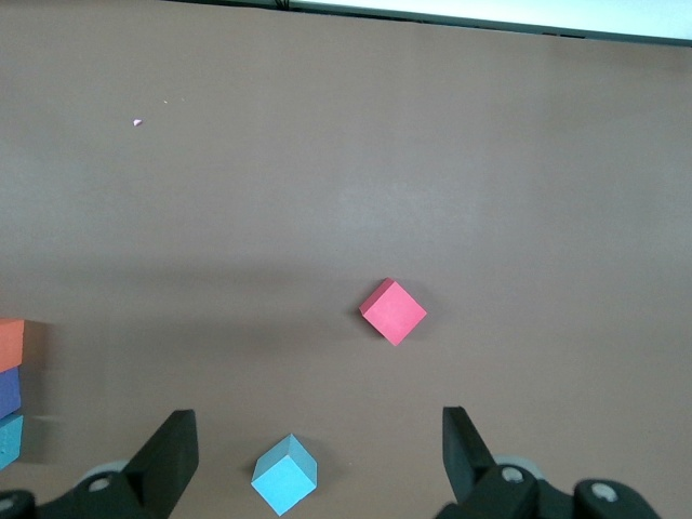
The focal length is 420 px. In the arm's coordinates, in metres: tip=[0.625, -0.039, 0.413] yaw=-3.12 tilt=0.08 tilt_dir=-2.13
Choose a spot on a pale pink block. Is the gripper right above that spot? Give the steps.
Pale pink block: at (390, 308)
Where the gripper would land: (324, 290)
Error right in the image ≈ 0.083 m
Error up in the image ≈ -0.018 m
Image right, in the arm's axes = (cos(yaw), sin(yaw)) = (cos(-3.12), sin(-3.12)) = (-1.000, -0.022)
Image up, in the arm's axes = (-sin(yaw), cos(yaw)) = (0.022, -1.000)
Move = error right · image right + error up · image up = 0.083 · (-1.000, -0.022) + (-0.018) · (0.022, -1.000) = (-0.083, 0.016) m
Target = tip + move = (0.625, -0.039) + (-0.083, 0.016) = (0.542, -0.023) m
Distance to move = √((-0.083)² + 0.016²) = 0.085 m
Lined up (within 0.02 m)? 0.085 ≥ 0.02, so no
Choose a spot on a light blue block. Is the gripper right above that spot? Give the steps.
Light blue block: at (284, 478)
Where the gripper would land: (324, 290)
Error right in the image ≈ -0.055 m
Error up in the image ≈ -0.235 m
Image right, in the arm's axes = (cos(yaw), sin(yaw)) = (cos(-3.12), sin(-3.12)) = (-1.000, -0.022)
Image up, in the arm's axes = (-sin(yaw), cos(yaw)) = (0.022, -1.000)
Move = error right · image right + error up · image up = -0.055 · (-1.000, -0.022) + (-0.235) · (0.022, -1.000) = (0.050, 0.236) m
Target = tip + move = (0.625, -0.039) + (0.050, 0.236) = (0.675, 0.197) m
Distance to move = √(0.050² + 0.236²) = 0.241 m
Lined up (within 0.02 m)? 0.241 ≥ 0.02, so no
